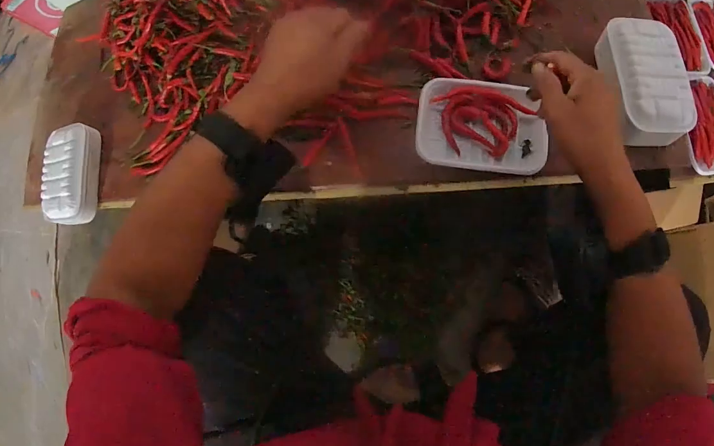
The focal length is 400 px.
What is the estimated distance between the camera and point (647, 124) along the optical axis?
11.82 inches

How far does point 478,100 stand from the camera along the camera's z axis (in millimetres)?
377

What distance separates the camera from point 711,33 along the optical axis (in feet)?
1.131

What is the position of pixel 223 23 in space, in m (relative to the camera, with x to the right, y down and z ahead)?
(-0.167, -0.240, 0.421)

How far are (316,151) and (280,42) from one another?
5.39 inches

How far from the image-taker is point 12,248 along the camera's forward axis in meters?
0.864

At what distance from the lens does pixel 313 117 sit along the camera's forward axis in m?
0.404

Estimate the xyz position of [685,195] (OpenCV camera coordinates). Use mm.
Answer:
(473, -25, 423)

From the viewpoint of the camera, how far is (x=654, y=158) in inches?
14.02

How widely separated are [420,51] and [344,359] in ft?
1.746

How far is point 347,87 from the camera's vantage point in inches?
15.54

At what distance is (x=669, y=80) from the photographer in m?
0.289

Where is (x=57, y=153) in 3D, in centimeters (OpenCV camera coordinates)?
(-41.2, -8.2, 42.0)

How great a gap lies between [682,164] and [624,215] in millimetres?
251

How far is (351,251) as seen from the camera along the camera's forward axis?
2.277 ft
